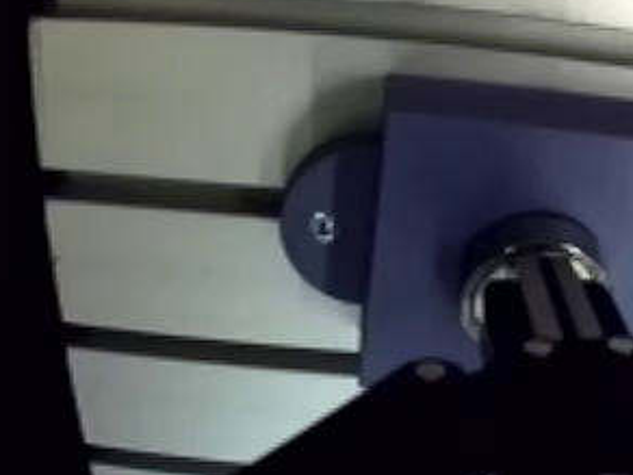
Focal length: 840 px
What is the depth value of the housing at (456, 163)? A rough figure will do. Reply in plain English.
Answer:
The housing at (456, 163) sits about 18 centimetres away.
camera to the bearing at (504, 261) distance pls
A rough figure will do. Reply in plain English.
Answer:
18 centimetres or so.
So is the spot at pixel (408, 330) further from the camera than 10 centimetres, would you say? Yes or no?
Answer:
Yes.
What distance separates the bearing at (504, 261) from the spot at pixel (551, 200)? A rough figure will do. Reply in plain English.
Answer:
Close to 2 centimetres.
